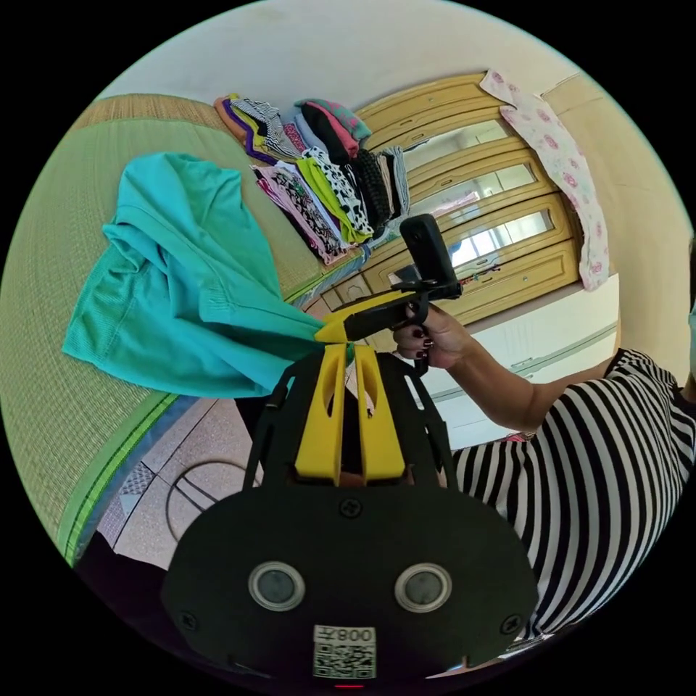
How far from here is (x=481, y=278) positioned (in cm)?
145.4

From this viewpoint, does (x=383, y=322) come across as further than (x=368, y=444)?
Yes

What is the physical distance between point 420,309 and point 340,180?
0.67 meters

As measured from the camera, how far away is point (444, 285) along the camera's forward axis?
0.21m

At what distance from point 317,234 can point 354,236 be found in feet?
0.45

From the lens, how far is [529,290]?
1.39 m

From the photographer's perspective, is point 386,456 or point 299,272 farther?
point 299,272

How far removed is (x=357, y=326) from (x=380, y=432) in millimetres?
106

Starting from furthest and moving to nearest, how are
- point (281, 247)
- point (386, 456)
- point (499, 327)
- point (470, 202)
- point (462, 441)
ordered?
1. point (462, 441)
2. point (499, 327)
3. point (470, 202)
4. point (281, 247)
5. point (386, 456)

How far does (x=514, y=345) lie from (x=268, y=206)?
7.177 feet

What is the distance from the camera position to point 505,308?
1.54 metres

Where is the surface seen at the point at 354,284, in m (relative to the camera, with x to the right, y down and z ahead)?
(0.033, -0.636, 1.753)

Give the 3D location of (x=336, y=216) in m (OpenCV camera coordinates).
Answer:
(-0.048, -0.464, 0.585)

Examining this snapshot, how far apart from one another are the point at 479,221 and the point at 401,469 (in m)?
1.90

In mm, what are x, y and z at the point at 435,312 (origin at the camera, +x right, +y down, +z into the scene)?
(92, -48, 210)

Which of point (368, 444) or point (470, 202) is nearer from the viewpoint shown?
point (368, 444)

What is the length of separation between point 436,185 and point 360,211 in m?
1.15

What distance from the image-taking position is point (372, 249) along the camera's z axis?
1.51 m

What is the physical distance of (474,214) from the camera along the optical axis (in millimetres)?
1204

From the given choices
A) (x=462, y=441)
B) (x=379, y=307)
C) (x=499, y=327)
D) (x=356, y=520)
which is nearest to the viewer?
(x=356, y=520)

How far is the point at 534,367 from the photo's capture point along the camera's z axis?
167.4 cm

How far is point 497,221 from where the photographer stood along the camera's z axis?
1176 millimetres

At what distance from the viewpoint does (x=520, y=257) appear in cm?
127.2
